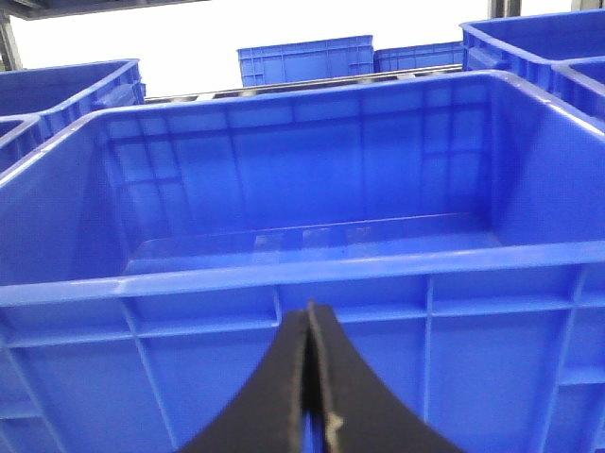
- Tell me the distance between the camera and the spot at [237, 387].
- 0.234 m
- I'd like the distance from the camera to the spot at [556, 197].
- 0.355 m
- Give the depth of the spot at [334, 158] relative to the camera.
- 0.494 m
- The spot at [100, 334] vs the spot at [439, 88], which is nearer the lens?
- the spot at [100, 334]
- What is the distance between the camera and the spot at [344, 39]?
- 1.373 m
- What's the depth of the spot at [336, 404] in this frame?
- 0.074 m
